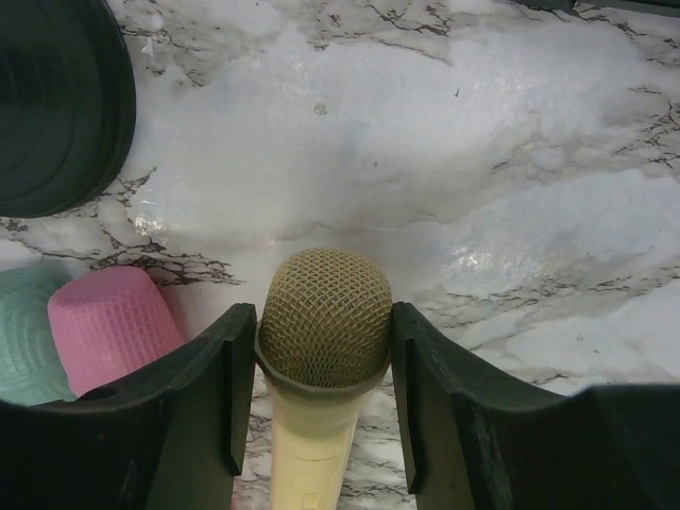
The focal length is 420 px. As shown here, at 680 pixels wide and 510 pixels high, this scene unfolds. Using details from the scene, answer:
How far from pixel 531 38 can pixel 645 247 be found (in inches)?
3.53

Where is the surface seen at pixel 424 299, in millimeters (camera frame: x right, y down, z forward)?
(35, 18, 178)

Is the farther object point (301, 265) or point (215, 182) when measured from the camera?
point (215, 182)

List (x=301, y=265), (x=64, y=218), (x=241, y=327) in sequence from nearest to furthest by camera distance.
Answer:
(x=241, y=327)
(x=301, y=265)
(x=64, y=218)

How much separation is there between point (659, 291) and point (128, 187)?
8.66 inches

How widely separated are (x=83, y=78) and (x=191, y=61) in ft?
0.121

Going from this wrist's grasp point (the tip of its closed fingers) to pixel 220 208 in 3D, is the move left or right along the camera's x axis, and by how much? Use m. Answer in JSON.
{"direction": "left", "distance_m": 0.044}

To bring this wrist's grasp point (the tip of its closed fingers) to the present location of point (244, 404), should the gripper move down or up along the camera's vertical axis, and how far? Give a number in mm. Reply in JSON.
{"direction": "down", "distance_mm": 21}

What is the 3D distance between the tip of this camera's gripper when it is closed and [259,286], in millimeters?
47

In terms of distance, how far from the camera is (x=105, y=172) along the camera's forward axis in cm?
16.1

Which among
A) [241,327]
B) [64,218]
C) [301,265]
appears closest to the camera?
[241,327]

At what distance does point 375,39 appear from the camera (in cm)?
14.0

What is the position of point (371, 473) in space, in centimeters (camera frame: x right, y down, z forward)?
(1.5, 11.6, 22.4)

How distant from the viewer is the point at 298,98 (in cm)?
15.0

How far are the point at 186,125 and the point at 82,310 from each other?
7.8 cm

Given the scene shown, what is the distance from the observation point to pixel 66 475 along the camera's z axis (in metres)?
0.047

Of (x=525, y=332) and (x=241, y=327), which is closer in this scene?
(x=241, y=327)

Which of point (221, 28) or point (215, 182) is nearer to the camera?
point (221, 28)

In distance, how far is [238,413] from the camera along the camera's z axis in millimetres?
108

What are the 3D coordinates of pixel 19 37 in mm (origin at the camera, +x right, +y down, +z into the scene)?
(-108, -73, 138)

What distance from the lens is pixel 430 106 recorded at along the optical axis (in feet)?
0.482

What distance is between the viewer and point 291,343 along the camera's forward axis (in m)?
0.127

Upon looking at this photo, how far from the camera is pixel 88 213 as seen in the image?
0.585ft

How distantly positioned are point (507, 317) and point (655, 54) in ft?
0.346

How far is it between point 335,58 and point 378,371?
10.7cm

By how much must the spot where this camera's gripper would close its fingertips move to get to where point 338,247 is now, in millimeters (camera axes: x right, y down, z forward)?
(4, -24, 23)

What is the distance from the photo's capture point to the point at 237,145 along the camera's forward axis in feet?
0.524
